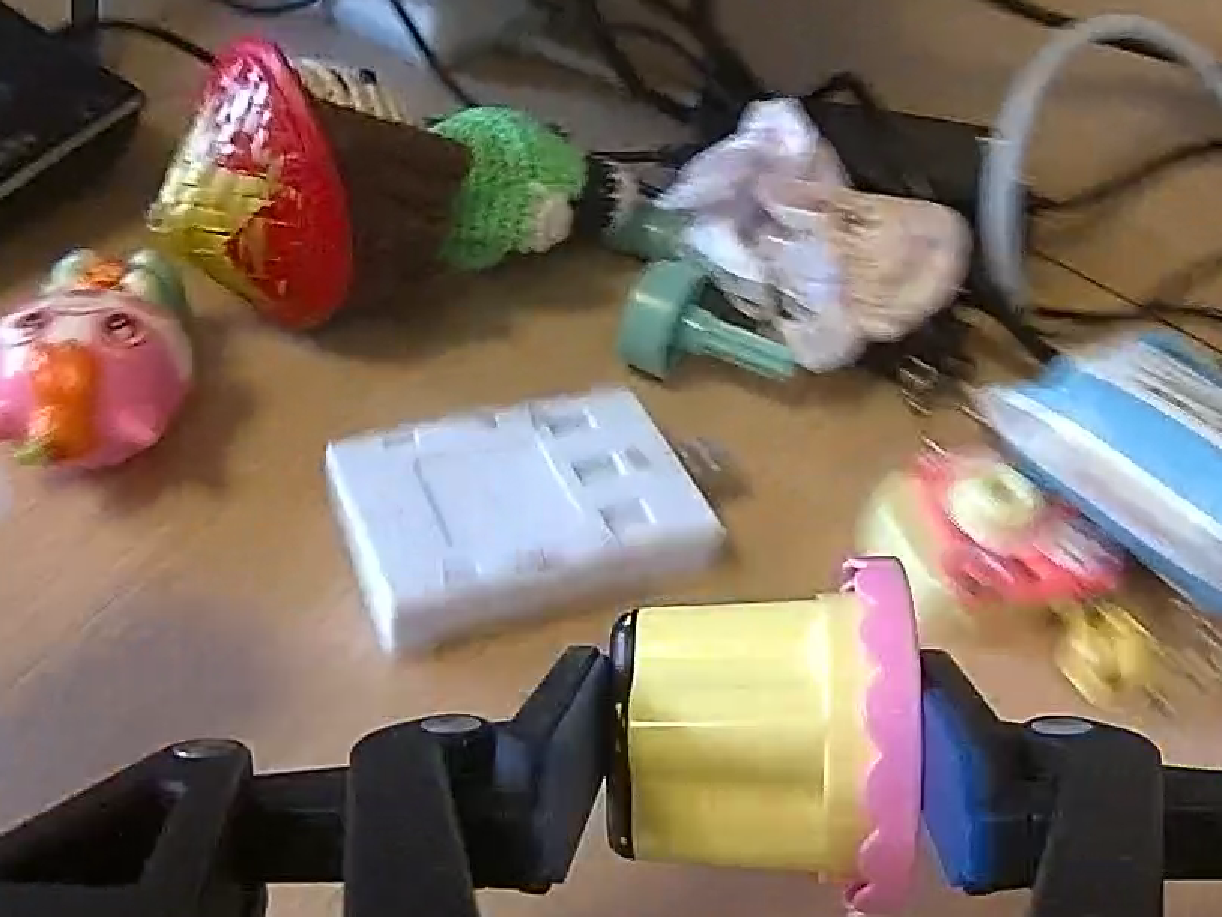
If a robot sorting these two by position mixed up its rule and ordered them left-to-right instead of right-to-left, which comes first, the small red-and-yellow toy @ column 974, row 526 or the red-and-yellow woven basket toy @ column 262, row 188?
the red-and-yellow woven basket toy

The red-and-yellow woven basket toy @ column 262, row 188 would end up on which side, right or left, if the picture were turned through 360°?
left

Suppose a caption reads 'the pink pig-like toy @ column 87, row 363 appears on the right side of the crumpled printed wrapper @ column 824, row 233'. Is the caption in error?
yes

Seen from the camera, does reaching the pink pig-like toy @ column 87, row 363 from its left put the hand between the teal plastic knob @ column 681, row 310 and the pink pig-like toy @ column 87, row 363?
no

